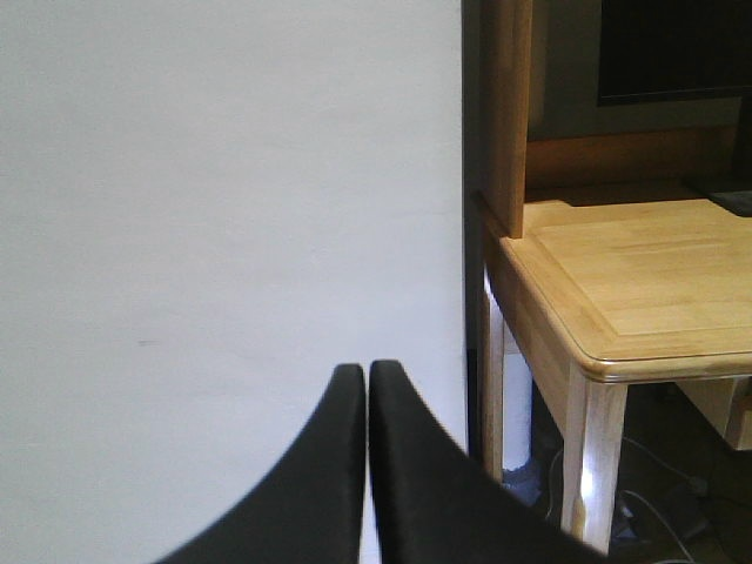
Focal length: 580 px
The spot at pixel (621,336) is 0 mm above the tabletop.
